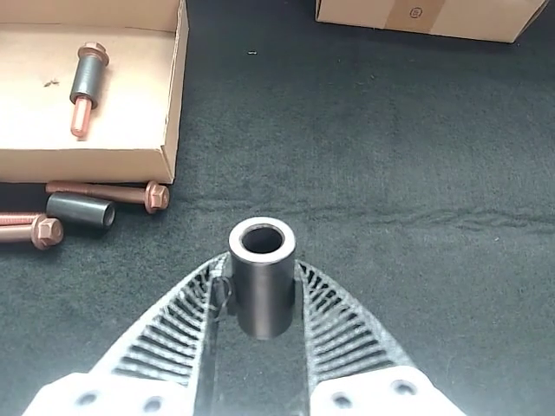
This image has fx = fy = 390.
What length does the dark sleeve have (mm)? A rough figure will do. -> 40 millimetres
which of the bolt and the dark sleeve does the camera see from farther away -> the bolt
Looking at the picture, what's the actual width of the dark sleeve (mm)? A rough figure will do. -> 19 millimetres
